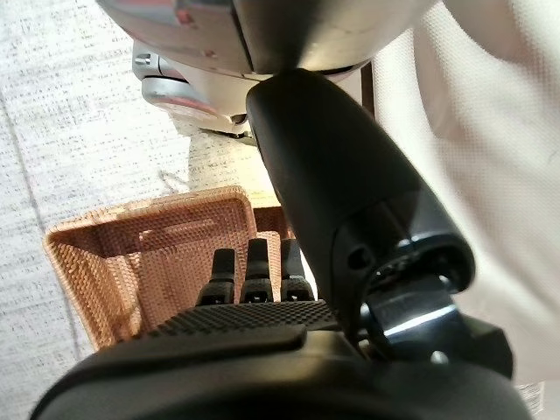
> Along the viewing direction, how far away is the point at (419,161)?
31.1 centimeters.
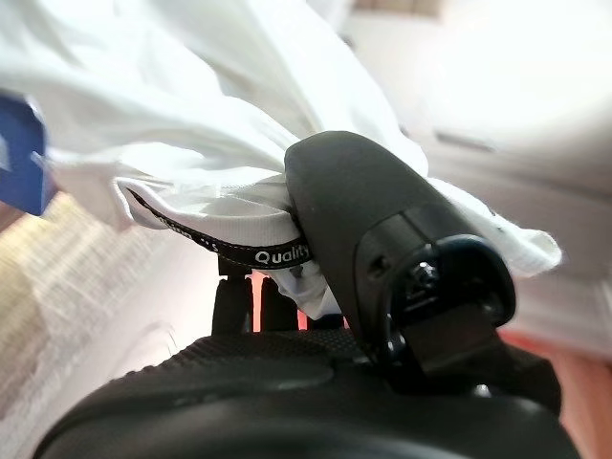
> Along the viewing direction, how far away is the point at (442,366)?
4.7 centimeters.
